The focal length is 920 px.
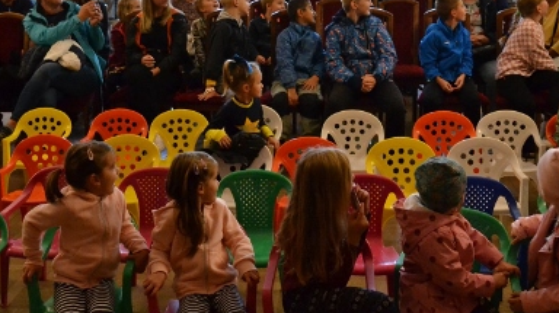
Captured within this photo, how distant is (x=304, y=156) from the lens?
2.95 m

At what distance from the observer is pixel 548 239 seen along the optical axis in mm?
2994

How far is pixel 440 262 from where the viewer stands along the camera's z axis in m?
2.92

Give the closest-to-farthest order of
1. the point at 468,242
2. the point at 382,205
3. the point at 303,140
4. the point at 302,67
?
the point at 468,242
the point at 382,205
the point at 303,140
the point at 302,67

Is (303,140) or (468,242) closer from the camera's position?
(468,242)

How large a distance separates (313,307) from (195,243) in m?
0.49

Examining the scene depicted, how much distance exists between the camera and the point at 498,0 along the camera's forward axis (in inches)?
290

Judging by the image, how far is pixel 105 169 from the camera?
10.6 feet

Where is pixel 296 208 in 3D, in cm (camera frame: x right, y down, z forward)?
(5, 17, 294)

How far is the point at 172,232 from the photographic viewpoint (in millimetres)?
3189

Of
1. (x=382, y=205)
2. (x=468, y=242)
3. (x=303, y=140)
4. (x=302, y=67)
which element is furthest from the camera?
(x=302, y=67)

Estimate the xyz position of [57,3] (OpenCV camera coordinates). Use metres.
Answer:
(-1.62, -1.11, 6.67)

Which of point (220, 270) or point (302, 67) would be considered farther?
point (302, 67)

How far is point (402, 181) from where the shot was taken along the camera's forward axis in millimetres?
4349

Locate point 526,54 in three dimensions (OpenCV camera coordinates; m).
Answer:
(1.64, -0.68, 6.10)

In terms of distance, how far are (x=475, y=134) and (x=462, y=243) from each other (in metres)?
1.96

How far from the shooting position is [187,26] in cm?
663

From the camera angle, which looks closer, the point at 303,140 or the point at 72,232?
the point at 72,232

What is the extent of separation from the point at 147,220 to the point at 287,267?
1.04m

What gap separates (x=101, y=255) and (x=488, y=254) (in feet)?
4.40

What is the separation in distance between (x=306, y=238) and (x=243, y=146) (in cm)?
179

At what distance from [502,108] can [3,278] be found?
3506 millimetres

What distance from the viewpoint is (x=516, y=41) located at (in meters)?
6.13
